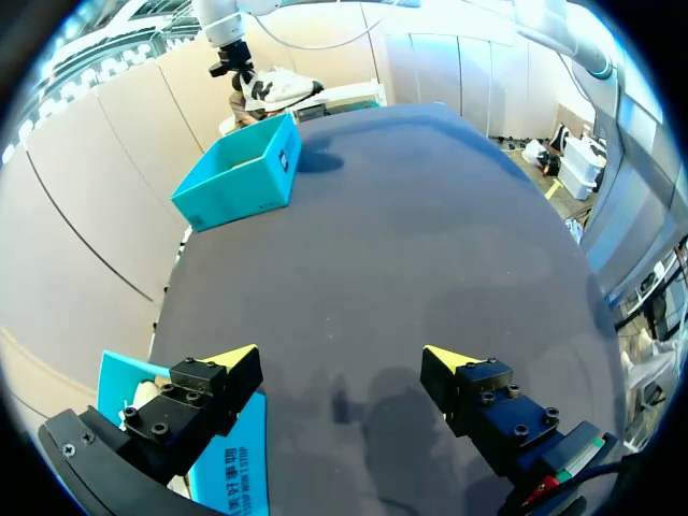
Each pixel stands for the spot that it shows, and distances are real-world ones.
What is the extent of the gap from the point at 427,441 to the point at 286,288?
12.69 inches

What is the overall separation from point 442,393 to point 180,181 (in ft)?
8.117

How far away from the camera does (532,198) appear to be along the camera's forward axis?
38.2 centimetres

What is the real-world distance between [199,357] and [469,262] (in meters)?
0.503

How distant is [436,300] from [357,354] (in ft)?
0.455

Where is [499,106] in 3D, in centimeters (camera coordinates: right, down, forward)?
(164.0, -163.4, 150.9)

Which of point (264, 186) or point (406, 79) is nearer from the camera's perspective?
point (264, 186)

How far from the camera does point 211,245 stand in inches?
20.01

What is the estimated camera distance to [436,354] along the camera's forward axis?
0.093 m

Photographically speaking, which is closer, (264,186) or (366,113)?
(264,186)

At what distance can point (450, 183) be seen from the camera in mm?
456

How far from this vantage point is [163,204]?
1529 mm

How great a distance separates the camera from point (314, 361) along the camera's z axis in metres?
0.298

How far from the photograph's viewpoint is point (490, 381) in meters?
0.058

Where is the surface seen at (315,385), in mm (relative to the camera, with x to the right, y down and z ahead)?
(-36, 166, 278)

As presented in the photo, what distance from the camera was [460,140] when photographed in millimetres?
572

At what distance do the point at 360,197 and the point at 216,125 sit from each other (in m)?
2.338

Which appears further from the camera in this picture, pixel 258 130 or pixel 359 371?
pixel 258 130

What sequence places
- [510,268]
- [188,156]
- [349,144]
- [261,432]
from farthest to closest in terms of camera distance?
[188,156], [349,144], [510,268], [261,432]

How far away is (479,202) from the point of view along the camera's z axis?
40.6 centimetres

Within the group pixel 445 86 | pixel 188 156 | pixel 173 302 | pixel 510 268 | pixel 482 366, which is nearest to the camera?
pixel 482 366

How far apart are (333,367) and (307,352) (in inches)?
1.77

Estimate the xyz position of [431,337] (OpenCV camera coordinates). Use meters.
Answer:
(0.123, 0.101, 0.283)
